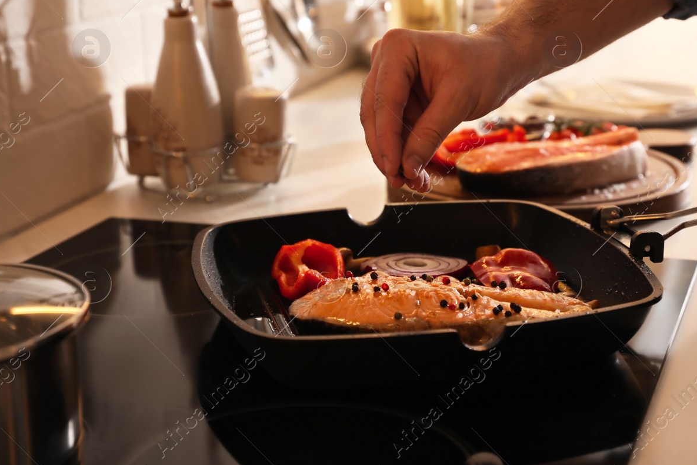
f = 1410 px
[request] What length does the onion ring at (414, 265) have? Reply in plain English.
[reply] About 2.8 in.
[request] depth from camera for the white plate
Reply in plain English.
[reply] The white plate sits about 58.4 in away.
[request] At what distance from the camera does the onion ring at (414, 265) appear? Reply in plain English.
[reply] It's 37.5 in away.
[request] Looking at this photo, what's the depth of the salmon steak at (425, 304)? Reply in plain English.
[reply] I'd estimate 33.6 in.
